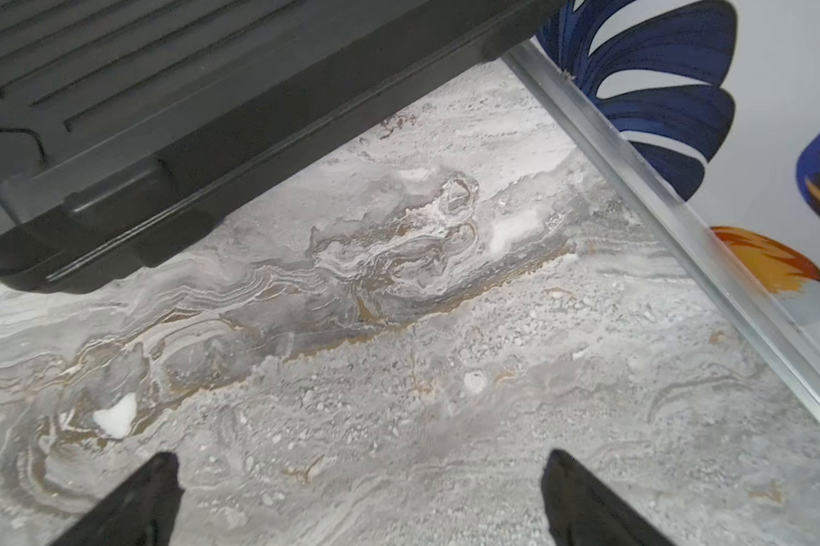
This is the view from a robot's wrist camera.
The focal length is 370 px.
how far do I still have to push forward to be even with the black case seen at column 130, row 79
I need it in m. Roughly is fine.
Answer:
0.11
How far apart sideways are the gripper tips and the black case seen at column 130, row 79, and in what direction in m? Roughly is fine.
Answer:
left by 0.10
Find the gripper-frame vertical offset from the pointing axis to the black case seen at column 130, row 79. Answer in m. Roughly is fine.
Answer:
up by 0.08
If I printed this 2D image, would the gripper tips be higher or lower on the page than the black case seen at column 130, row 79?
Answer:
lower
